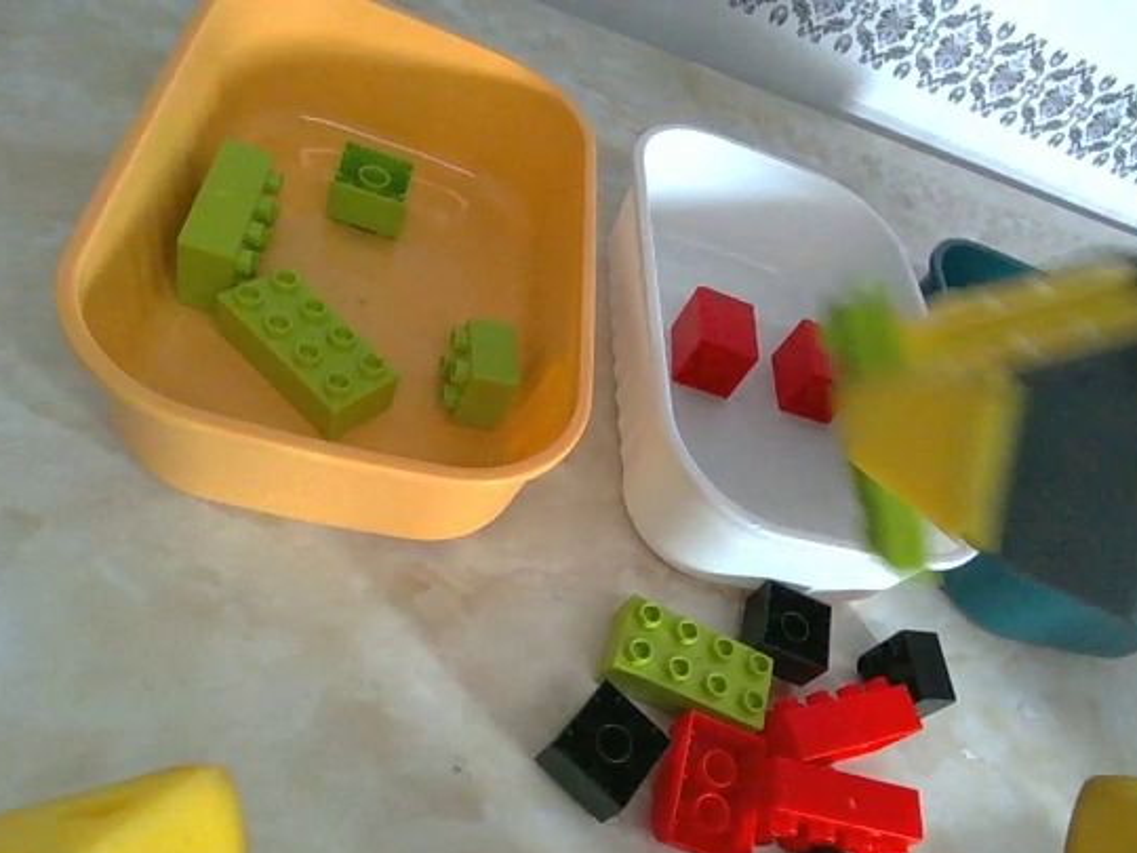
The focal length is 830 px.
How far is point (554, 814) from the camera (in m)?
0.28
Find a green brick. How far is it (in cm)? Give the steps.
Location: (276, 321)
Opposite edges: (242, 285), (373, 416)
Apparent span = sqrt((373 - 242)**2 + (416 - 285)**2) = 185 px
Actual span ~ 6.7 cm
Depth = focal length * actual span / apparent span = 830 * 6.7 / 185 = 30.1 cm
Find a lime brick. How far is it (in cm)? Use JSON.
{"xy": [226, 232], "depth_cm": 30.3}
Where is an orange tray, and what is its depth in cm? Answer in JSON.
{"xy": [295, 78], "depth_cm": 37.2}
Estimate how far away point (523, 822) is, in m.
0.27
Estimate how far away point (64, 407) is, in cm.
27.9
